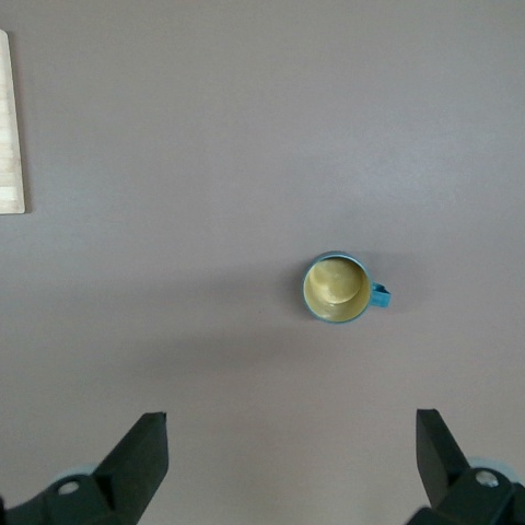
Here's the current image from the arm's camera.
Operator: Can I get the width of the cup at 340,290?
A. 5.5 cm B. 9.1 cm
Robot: B
